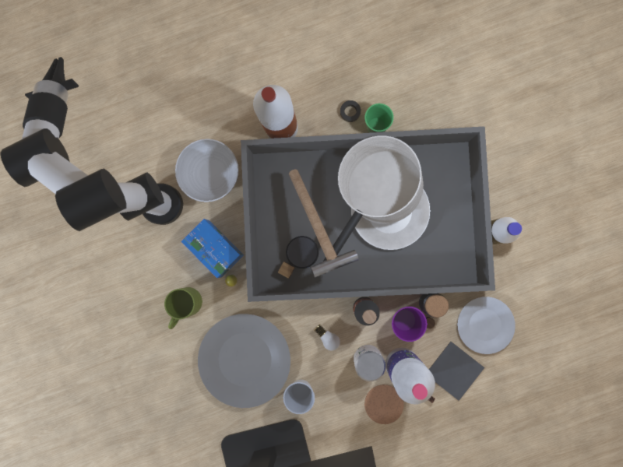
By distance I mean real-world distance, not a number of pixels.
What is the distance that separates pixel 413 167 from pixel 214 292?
615 mm

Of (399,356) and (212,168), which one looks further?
(212,168)

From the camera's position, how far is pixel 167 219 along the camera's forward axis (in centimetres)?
148.4

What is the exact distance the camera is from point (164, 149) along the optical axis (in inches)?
60.17

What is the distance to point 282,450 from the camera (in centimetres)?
146.8

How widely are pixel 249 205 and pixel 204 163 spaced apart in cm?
21.2

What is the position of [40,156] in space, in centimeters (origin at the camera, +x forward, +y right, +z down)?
(105.8, -50.9, -14.4)

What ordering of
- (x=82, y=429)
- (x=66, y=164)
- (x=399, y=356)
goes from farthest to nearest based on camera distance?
(x=82, y=429)
(x=399, y=356)
(x=66, y=164)

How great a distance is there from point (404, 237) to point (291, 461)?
0.653m

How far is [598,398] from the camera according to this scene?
145.2 centimetres

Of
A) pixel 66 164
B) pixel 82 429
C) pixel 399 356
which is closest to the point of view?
pixel 66 164

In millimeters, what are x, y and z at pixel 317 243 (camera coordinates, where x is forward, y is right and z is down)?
(1497, 15, 26)

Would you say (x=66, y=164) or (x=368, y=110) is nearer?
(x=66, y=164)

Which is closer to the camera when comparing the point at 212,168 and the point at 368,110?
the point at 368,110

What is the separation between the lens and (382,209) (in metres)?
1.445

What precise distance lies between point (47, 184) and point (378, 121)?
0.836m

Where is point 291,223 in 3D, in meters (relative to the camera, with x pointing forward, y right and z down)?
(1.502, -0.053, -0.026)

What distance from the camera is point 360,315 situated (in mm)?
1318

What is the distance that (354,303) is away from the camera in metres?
1.464

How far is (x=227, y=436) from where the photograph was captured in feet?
4.847

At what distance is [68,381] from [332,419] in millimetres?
714

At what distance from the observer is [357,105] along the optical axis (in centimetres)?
149.4

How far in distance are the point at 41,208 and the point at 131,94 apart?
39.7 cm
